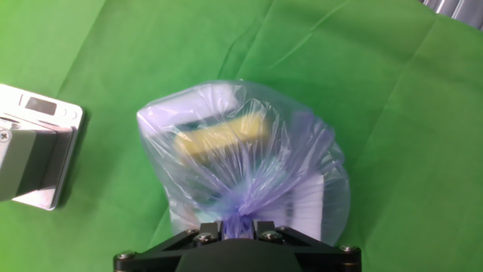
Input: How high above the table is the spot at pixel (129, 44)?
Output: 0.0cm
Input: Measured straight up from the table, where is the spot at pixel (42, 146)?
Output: 4.0cm
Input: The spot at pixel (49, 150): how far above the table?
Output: 2.3cm
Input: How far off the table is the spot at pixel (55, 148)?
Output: 1.5cm
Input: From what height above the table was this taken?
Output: 42.0cm
